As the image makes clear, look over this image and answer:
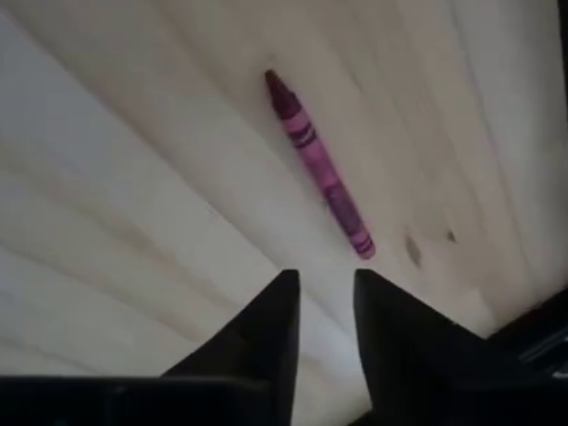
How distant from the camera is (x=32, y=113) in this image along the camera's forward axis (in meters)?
0.114

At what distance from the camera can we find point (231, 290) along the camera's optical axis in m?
0.180

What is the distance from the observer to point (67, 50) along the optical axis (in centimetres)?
10.7

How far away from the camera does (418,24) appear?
134 mm

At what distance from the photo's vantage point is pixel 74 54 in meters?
0.108

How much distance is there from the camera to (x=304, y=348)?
226mm

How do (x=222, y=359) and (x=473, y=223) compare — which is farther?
(x=473, y=223)

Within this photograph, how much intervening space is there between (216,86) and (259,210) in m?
0.050

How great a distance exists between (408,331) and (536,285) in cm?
24.0

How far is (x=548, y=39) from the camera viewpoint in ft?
0.504

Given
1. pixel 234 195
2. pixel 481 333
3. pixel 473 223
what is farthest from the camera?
pixel 481 333

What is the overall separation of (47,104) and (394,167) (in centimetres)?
11.8

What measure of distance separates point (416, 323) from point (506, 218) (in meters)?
0.165

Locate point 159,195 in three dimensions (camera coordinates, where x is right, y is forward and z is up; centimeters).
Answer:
(-4.0, 14.1, 0.6)

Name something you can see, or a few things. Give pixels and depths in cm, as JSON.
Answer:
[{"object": "red-pink crayon", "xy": [318, 164], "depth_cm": 15.3}]

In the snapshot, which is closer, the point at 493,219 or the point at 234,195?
the point at 234,195

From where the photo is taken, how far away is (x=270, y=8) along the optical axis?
4.60 inches

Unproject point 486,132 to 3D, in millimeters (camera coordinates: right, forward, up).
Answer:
(81, 172, 32)
